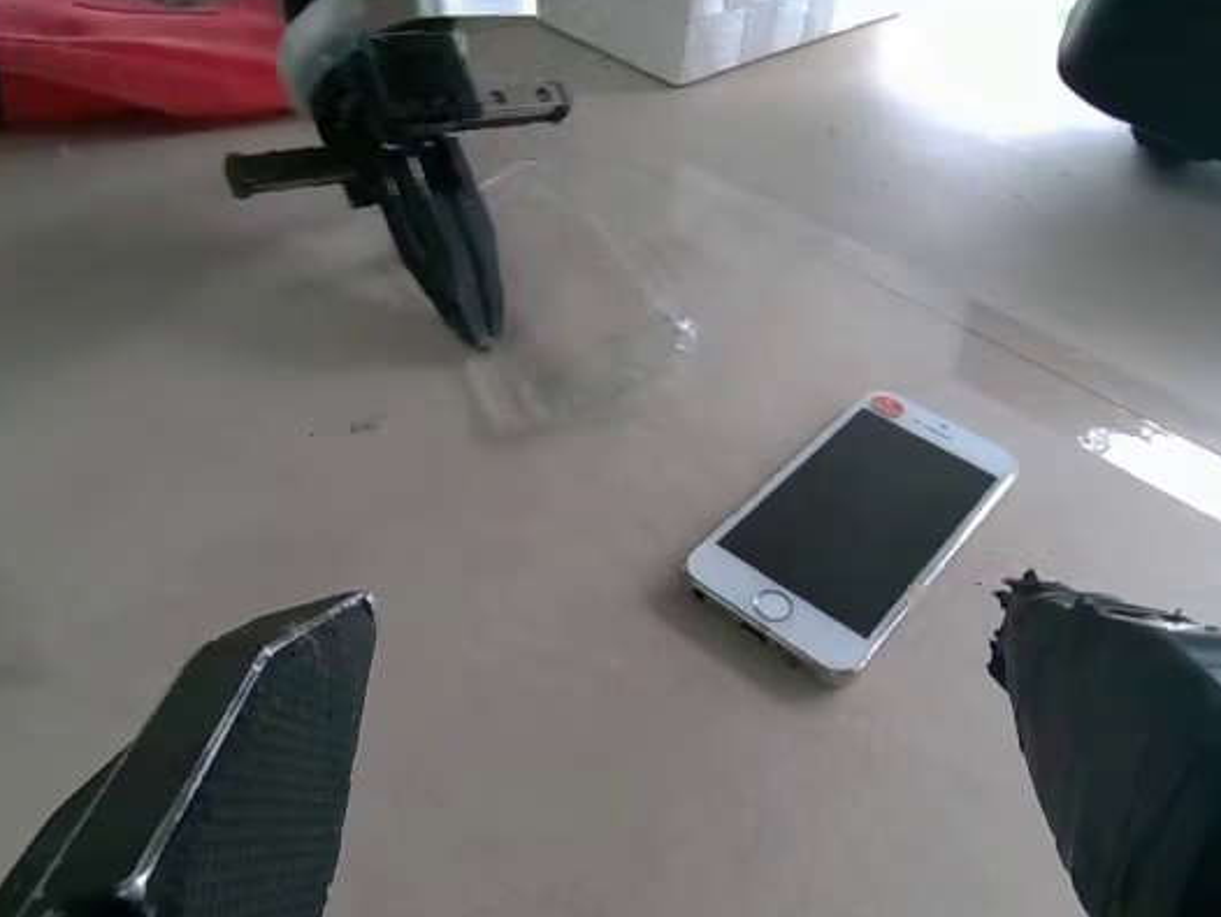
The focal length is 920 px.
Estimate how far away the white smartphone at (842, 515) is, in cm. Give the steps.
Real size ≈ 5.7 cm
Edges: (785, 468), (927, 584)
Size in the image = √((927 − 785)² + (584 − 468)²) = 183 px
Distance = focal length × real size ÷ size in the image = 920 × 5.7 ÷ 183 = 28.7 cm
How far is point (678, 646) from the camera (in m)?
0.250
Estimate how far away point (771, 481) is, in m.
0.290
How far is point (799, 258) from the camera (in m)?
0.398
